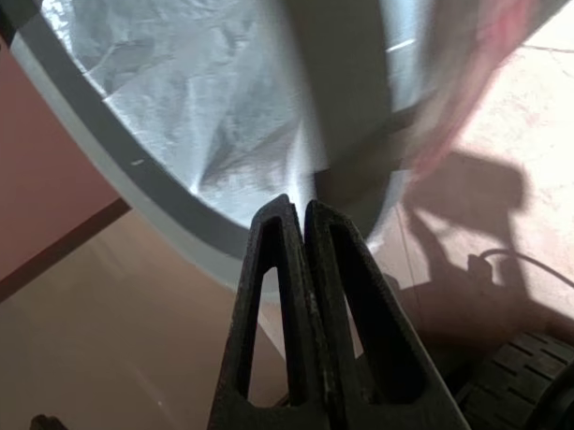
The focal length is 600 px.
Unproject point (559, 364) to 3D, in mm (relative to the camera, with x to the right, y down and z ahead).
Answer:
(229, 126, 516)

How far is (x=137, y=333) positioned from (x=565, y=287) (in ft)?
3.138

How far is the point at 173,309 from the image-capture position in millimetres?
1343

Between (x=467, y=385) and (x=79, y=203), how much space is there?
0.502m

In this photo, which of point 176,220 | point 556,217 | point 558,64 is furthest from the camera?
point 556,217

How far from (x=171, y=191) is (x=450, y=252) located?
419mm

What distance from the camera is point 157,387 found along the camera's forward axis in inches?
52.36

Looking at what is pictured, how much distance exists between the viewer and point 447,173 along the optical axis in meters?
0.562

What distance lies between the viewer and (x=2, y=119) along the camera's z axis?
0.664 metres

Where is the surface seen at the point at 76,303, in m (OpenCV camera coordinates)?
(-0.423, 0.177, 1.182)

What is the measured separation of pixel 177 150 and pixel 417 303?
0.532m

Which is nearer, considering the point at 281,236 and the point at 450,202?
the point at 281,236

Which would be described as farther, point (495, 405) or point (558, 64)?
point (495, 405)

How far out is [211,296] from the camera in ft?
4.576

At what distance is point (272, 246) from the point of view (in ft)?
0.381

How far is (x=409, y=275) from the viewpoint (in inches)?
28.04

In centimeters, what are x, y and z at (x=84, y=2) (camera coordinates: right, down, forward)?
(-8.7, -9.0, 25.7)

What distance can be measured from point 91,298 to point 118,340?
0.356 ft

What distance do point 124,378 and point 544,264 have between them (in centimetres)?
97.3

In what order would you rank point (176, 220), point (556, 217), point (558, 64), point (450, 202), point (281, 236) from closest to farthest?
1. point (281, 236)
2. point (176, 220)
3. point (558, 64)
4. point (556, 217)
5. point (450, 202)

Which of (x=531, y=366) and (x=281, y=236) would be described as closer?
(x=281, y=236)

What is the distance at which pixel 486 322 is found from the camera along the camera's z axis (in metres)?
0.653

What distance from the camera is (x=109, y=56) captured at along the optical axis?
10.48 inches
